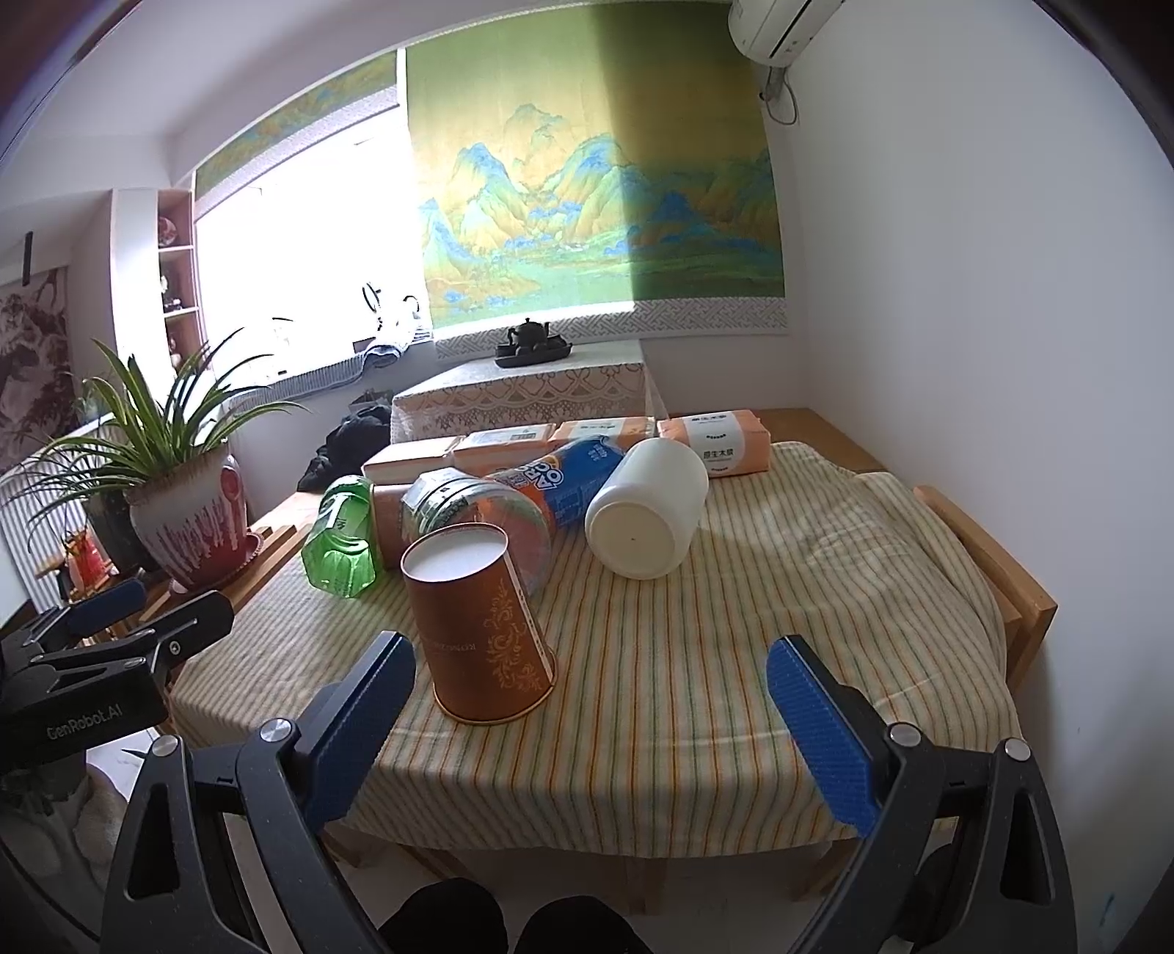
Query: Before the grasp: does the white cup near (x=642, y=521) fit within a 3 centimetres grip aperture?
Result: no
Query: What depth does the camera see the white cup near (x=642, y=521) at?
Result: about 28.6 centimetres
